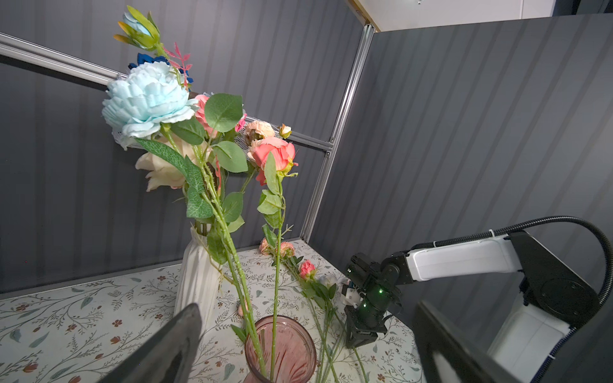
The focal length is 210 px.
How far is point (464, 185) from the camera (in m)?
0.68
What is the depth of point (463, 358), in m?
0.07
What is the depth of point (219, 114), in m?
0.22
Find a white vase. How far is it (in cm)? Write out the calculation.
Position in the image: (201, 275)
Edges: (180, 277), (219, 283)
Size in pixels = sqrt((219 - 180)^2 + (283 - 277)^2) = 39 px
True size: about 7.9 cm
Distance = focal length * true size / size in pixels = 210 * 7.9 / 39 = 42.5 cm
